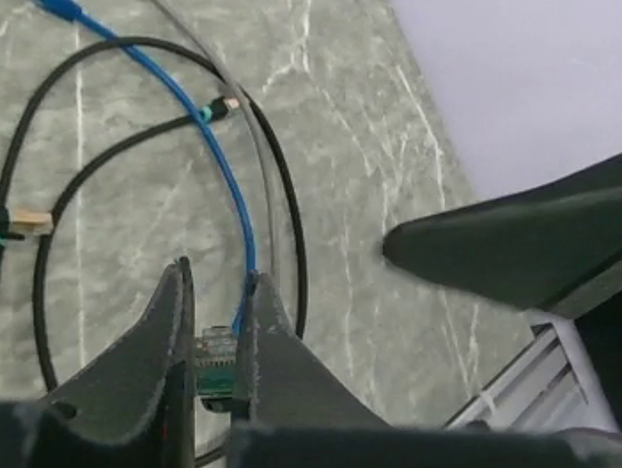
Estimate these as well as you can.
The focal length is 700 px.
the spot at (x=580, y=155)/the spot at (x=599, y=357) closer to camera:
The spot at (x=599, y=357).
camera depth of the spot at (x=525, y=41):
67 centimeters.
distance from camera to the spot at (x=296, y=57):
59 centimeters.
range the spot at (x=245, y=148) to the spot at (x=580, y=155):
34 centimeters.
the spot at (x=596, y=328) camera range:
21 centimeters.
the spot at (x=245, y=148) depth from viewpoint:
51 centimeters.
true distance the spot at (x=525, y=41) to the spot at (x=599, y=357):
53 centimeters.
